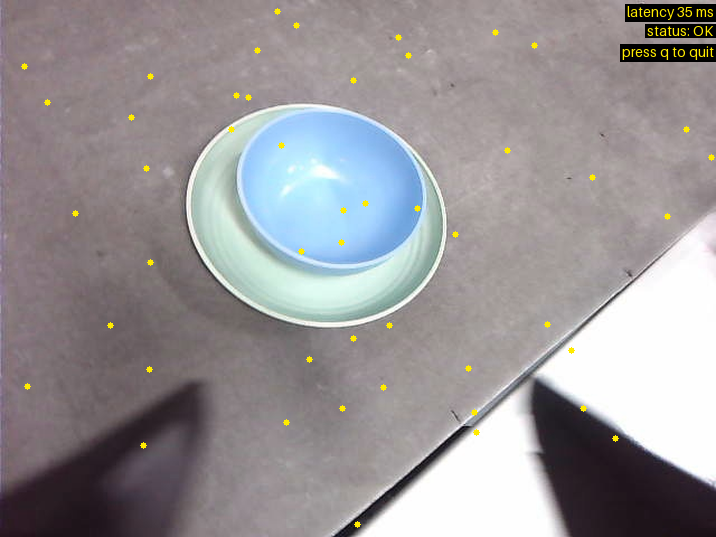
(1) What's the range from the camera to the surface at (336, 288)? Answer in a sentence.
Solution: Looking through the camera, the surface at (336, 288) is about 385 mm away.
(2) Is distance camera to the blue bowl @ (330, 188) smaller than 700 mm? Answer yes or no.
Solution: Yes
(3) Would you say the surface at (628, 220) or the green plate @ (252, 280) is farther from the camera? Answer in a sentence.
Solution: Between the surface at (628, 220) and the green plate @ (252, 280), the one lying at greater depth is the surface at (628, 220).
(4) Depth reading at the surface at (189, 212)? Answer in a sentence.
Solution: The surface at (189, 212) appears at a camera distance of 371 mm.
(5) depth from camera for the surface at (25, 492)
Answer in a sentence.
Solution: The distance between the lens and the surface at (25, 492) is 76 mm.
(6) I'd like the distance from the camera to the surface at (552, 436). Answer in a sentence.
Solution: The surface at (552, 436) appears at a camera distance of 101 mm.
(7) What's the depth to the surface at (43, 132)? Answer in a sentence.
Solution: Relative to the camera, the surface at (43, 132) sits at a depth of 393 mm.
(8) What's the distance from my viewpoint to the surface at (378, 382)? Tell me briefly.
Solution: The surface at (378, 382) is at a depth of 368 mm.
